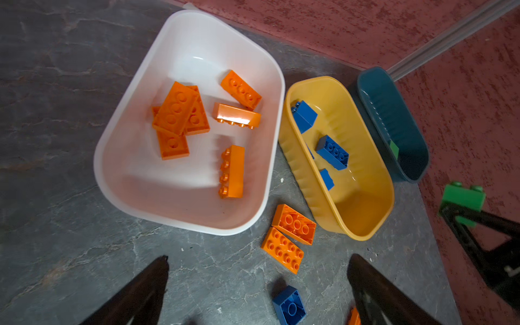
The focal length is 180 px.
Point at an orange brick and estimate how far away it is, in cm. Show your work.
Pixel: (296, 226)
Edges: (275, 213), (314, 235)
Span in the image = √((314 − 275)² + (235 − 213)²) = 45 px
Actual span ≈ 7.1 cm
Depth = focal length × actual span ÷ span in the image = 180 × 7.1 ÷ 45 = 28.4 cm
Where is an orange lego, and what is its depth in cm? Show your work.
Pixel: (277, 245)
Edges: (276, 259), (290, 241)
Span in the image = √((290 − 276)² + (259 − 241)²) = 23 px
Actual span ≈ 3.2 cm
Depth = focal length × actual span ÷ span in the image = 180 × 3.2 ÷ 23 = 25.0 cm
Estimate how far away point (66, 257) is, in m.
0.172
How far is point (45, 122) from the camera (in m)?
0.190
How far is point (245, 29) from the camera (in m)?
0.357
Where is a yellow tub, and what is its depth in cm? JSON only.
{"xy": [351, 210], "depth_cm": 34.6}
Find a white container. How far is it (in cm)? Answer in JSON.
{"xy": [166, 192], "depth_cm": 22.1}
